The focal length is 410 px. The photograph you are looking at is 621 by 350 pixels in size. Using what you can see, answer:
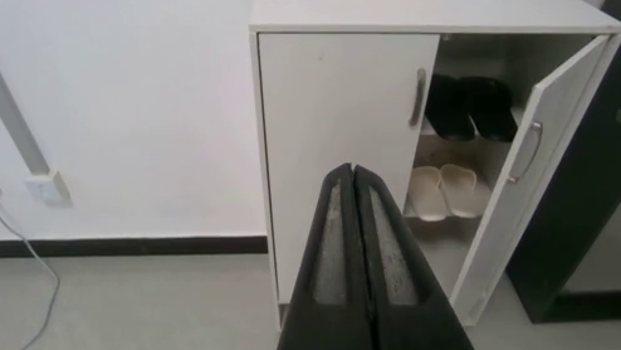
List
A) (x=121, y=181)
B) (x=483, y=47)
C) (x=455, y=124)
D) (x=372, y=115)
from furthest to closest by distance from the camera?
1. (x=121, y=181)
2. (x=483, y=47)
3. (x=455, y=124)
4. (x=372, y=115)

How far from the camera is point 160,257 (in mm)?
1351

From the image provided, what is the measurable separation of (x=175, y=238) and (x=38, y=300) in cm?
43.4

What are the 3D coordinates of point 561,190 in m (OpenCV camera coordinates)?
(0.646, 0.041, 1.044)

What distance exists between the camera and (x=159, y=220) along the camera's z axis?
1284 mm

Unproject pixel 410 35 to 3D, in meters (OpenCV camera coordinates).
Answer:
(0.151, -0.210, 0.632)

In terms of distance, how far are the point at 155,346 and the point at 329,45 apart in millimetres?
960

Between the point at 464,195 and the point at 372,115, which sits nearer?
the point at 372,115

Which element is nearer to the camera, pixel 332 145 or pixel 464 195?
pixel 332 145

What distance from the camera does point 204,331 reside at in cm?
117.0

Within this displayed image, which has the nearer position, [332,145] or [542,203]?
[332,145]

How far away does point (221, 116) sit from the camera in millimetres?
1059

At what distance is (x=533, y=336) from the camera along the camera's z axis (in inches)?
46.08

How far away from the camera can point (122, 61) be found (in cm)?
96.6

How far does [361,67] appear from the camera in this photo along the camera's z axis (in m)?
0.659

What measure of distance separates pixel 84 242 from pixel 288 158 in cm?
91.1

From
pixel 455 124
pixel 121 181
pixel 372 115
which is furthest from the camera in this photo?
pixel 121 181

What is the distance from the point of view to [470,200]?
1003 mm

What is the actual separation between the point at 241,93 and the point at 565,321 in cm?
114.2

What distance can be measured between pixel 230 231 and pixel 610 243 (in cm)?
104.2

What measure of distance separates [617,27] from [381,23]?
37.1 centimetres

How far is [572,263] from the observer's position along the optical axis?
0.997 meters

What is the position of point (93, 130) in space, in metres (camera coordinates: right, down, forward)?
(-0.557, -0.114, 1.075)
